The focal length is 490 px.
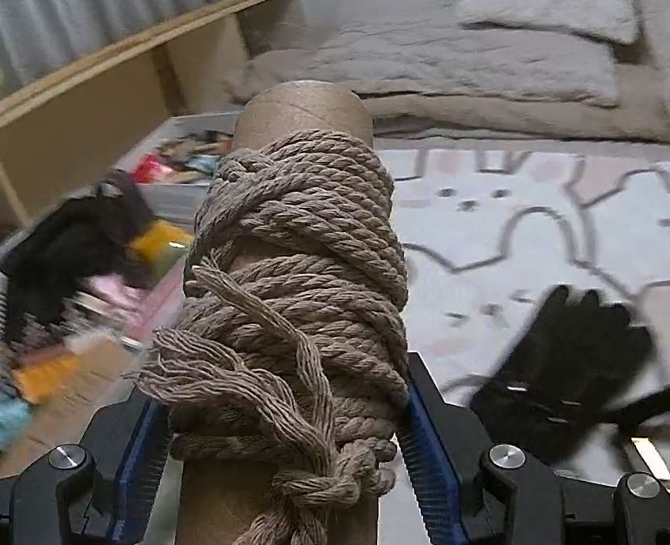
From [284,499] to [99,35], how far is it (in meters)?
1.298

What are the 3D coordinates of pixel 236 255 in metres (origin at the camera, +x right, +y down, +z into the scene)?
(-0.022, -0.004, 0.110)

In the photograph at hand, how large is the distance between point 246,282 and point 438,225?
0.602m

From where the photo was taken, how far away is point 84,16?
0.991 m

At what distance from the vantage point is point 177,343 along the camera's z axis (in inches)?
3.76

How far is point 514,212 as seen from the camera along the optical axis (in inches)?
25.59

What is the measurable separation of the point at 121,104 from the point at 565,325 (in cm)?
110.9

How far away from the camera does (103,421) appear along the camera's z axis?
8.6cm

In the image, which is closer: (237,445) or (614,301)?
(237,445)

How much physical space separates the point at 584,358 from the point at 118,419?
41.2cm

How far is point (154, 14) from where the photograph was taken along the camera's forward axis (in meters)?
1.173

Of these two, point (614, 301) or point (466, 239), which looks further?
point (466, 239)

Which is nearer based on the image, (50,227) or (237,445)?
(237,445)

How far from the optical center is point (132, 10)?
111.4 cm

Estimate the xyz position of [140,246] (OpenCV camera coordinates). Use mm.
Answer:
(-182, -23, 431)

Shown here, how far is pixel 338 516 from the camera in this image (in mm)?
92

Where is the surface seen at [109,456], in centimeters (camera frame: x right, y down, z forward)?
(-4.0, 3.4, 7.7)

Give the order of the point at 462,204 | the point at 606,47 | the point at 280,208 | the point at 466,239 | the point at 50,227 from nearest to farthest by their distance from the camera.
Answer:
1. the point at 280,208
2. the point at 50,227
3. the point at 466,239
4. the point at 462,204
5. the point at 606,47

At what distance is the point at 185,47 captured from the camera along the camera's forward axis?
1.148m

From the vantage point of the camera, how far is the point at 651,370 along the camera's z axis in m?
0.395

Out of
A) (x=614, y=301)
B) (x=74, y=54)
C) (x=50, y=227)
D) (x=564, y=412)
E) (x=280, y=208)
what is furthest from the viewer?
(x=74, y=54)

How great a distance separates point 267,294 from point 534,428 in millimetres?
332

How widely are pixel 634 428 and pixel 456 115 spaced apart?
0.677m
